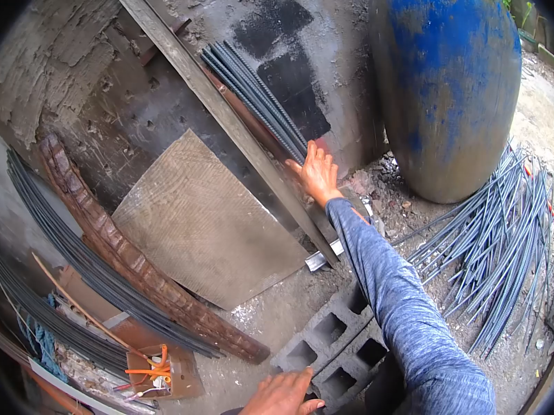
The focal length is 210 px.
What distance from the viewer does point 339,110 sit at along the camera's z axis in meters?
0.639

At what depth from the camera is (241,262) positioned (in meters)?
0.680

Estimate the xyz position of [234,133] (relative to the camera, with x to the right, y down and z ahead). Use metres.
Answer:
(-0.082, -0.143, 0.389)

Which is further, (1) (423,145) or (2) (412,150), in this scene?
(2) (412,150)

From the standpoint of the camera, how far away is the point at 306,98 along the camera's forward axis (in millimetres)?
568

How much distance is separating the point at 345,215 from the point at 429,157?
348mm

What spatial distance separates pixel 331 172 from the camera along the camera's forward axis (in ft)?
1.624

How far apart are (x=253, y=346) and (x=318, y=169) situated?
22.80 inches

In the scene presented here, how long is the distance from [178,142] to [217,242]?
317 mm

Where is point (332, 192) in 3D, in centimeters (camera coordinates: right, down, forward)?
(12.2, -3.4, 45.8)

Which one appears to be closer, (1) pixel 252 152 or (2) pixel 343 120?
(1) pixel 252 152

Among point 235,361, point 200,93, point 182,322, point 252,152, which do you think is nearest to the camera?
point 200,93

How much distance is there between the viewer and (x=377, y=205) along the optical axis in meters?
0.787

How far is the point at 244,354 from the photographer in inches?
22.26

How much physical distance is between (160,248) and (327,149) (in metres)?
0.656

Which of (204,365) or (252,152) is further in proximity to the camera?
(204,365)

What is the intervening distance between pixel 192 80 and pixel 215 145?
0.226m

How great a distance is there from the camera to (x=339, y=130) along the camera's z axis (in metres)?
0.703

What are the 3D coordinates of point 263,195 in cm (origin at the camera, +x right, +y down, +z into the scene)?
(-4.5, -4.1, 71.5)

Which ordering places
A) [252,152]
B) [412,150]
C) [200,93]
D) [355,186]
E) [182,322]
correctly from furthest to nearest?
[355,186] > [412,150] > [182,322] > [252,152] > [200,93]

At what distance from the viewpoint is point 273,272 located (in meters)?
0.729

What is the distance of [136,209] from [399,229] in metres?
0.873

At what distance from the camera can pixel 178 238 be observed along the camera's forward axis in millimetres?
583
